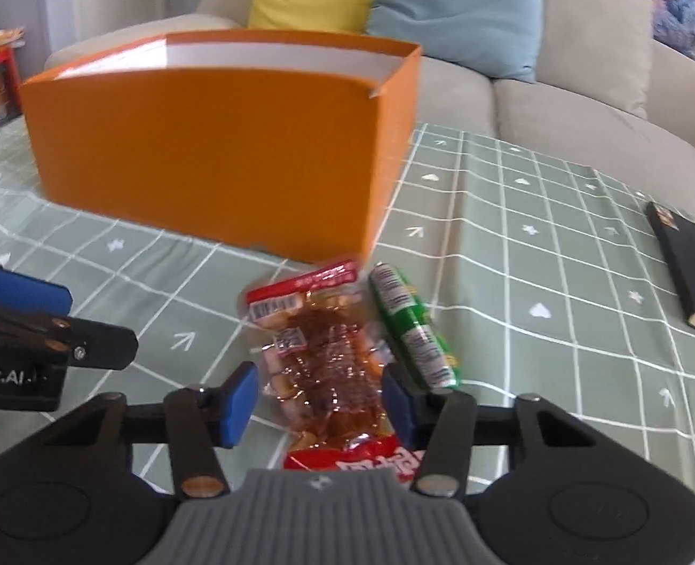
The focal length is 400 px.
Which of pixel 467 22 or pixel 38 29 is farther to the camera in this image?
pixel 38 29

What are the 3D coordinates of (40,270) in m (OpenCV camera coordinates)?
(-0.213, -0.008, 0.218)

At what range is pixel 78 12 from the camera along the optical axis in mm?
1531

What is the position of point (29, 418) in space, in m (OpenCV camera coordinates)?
(-0.153, 0.067, 0.140)

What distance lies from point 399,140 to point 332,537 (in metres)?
0.268

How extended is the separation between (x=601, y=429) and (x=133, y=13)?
3.069 metres

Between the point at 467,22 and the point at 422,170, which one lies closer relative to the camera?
the point at 422,170

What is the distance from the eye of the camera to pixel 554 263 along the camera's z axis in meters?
0.272

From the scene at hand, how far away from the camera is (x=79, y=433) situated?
0.067 metres

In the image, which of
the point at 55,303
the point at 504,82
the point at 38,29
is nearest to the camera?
the point at 55,303

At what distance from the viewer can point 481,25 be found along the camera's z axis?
743 millimetres

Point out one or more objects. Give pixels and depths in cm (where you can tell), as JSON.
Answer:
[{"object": "clear snack packet", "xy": [328, 360]}, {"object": "green snack packet", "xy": [410, 326], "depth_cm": 18.5}, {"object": "orange box", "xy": [221, 152], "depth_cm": 20.9}, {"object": "green checked tablecloth", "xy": [541, 264], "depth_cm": 26.9}]

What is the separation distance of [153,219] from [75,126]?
0.309ft

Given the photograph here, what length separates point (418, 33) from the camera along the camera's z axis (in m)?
0.795

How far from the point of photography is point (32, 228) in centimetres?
25.4

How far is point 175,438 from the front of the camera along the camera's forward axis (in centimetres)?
6.8

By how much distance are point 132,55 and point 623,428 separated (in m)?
0.517

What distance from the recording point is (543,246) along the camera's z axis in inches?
11.30
